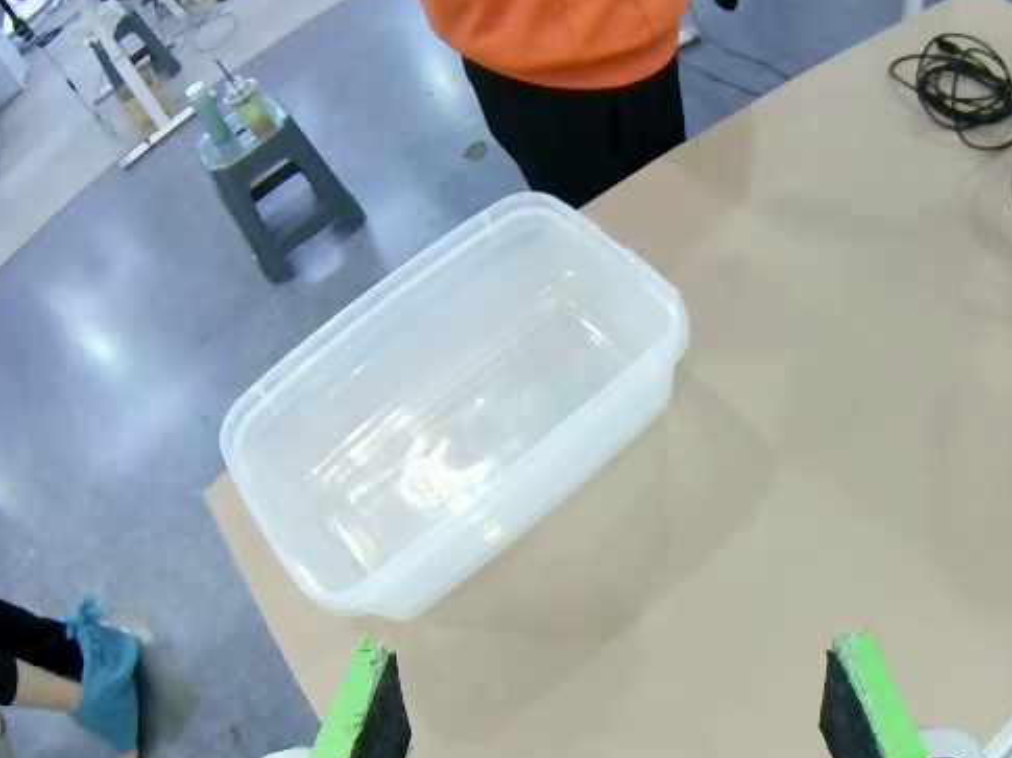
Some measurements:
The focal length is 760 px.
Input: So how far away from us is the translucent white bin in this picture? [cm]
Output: 64.0 centimeters.
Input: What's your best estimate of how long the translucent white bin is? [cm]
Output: 33.0 centimeters.
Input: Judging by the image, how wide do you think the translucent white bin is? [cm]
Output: 22.3 centimeters.
